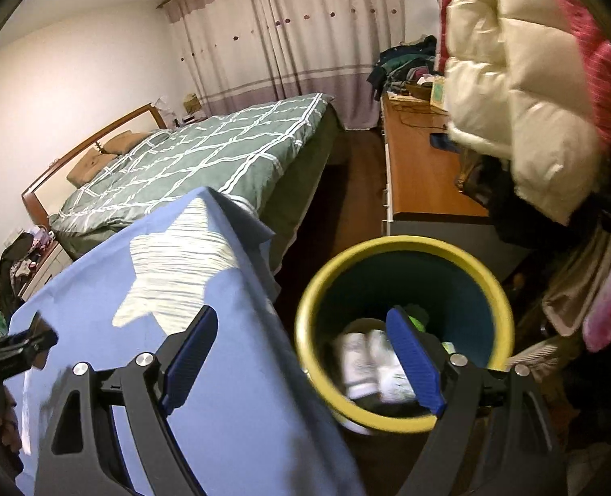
How far away from the viewer does the bin at pixel <307, 299> sit? Measure in centimetres. No need to be exact. Tell me briefly.
Answer:
It's 26 cm away.
Depth of the point at <227, 143> from the viewer? Measure in centimetres. No need to be exact. Tell me briefly.
Answer:
The depth is 119 cm.
The star at pixel <174, 263> nearer to the lens than the point at <495, 241>?
Answer:
Yep
Range to the cloth at pixel <102, 295>? Measure in centimetres. No need to be exact. Tell me briefly.
Answer:
26 cm, roughly.
From this vantage point, how far off is the point at <137, 316>? Measure in centimetres. No need to be exact. Tell me briefly.
Answer:
23 cm.
Estimate how far the cloth at pixel <102, 295> lies from the star at pixel <174, 263> in the physical scene. Measure in centimetres. No need to be exact. Tell me briefly.
Answer:
Just about 14 cm.
Is the point at <220, 106> less than 200 cm from the camera?
Answer:
Nope
What's the z-distance of the point at <408, 189> from the camera? Measure in centimetres. No need to be exact. Tell me briefly.
Answer:
Somewhere near 59 cm.
